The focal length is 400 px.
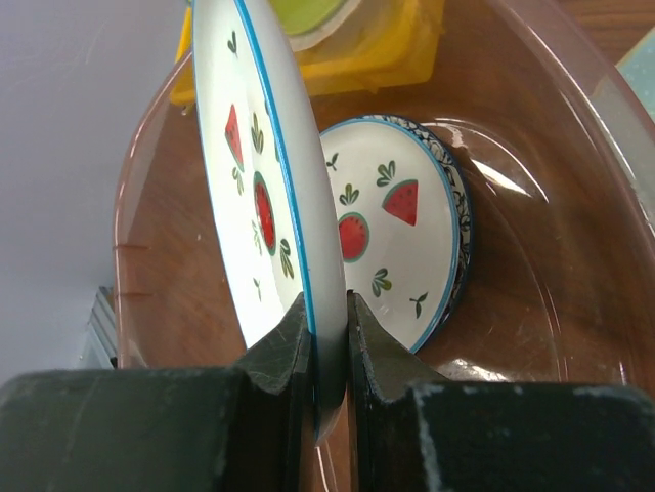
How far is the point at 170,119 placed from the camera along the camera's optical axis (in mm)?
321

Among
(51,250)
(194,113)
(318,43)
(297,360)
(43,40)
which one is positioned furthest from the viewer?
(51,250)

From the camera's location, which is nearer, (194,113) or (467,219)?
(467,219)

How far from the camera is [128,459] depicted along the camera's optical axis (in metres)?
0.030

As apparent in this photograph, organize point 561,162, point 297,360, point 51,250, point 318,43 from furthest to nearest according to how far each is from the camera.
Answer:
point 51,250
point 318,43
point 561,162
point 297,360

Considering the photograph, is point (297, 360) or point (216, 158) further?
point (216, 158)

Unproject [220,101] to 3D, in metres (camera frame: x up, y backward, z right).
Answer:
(0.086, -0.229, -0.066)

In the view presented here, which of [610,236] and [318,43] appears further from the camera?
[318,43]

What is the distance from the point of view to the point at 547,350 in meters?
0.254

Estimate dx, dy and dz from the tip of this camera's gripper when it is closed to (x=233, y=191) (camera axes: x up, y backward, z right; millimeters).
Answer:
(57, -105, -63)

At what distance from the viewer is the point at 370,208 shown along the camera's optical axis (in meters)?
0.307

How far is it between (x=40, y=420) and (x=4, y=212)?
29.54 inches

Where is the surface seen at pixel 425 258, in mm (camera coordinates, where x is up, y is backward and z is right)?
(-4, -267, 59)

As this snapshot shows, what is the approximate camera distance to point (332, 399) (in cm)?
10.5

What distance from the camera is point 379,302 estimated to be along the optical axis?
0.294 meters

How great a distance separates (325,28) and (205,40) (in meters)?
0.212

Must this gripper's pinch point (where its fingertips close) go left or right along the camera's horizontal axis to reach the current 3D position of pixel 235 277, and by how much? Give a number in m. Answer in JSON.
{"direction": "left", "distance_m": 0.064}

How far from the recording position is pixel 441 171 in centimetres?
25.9

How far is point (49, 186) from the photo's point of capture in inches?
24.64

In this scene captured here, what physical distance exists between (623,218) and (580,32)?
0.158 meters

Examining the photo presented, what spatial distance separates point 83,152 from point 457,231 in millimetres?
632

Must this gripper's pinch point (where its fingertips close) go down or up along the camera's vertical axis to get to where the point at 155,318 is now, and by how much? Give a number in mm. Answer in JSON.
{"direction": "down", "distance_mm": 35}

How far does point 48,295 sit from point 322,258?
2.572 ft

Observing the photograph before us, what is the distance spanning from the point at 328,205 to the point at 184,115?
272 mm

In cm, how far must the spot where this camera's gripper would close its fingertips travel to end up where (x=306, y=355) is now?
6.0

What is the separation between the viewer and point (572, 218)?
0.828ft

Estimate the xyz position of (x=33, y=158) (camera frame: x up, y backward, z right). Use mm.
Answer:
(141, -598, -455)
